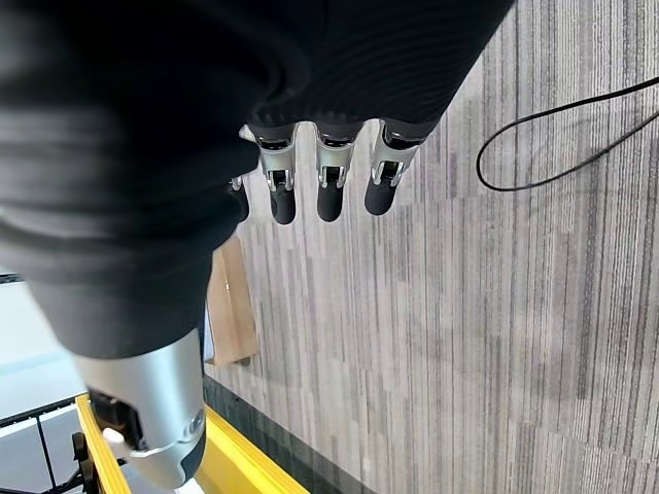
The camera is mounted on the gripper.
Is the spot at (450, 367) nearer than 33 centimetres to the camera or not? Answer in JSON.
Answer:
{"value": false}
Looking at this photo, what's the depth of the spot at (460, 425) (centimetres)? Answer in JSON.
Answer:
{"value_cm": 65.5}
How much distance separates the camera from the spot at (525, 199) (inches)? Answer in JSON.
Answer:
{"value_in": 20.2}
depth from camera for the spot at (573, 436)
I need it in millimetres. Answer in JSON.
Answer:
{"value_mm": 521}
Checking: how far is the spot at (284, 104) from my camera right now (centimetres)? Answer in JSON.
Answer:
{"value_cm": 7.4}
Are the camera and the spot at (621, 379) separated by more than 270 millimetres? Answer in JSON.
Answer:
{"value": true}
